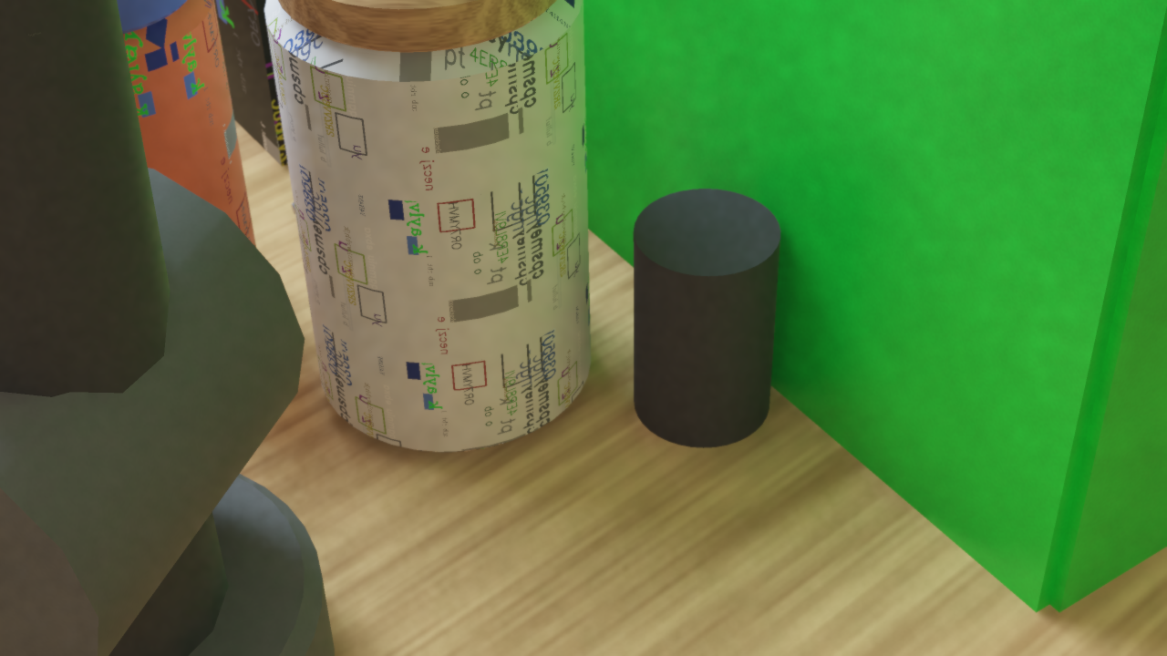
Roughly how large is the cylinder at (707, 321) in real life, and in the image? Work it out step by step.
Actual size: about 7.5 cm
Endpoints: (707, 189), (707, 447)
Size in pixels = 447 - 189 = 258 px
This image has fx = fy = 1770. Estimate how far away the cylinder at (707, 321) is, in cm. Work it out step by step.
Distance = focal length * actual size / size in pixels = 1770 * 7.5 / 258 = 51.5 cm
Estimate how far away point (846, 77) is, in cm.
44.6
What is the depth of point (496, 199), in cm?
45.6
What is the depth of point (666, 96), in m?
0.52
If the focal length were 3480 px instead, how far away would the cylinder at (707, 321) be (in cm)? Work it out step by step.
Distance = focal length * actual size / size in pixels = 3480 * 7.5 / 258 = 101.2 cm
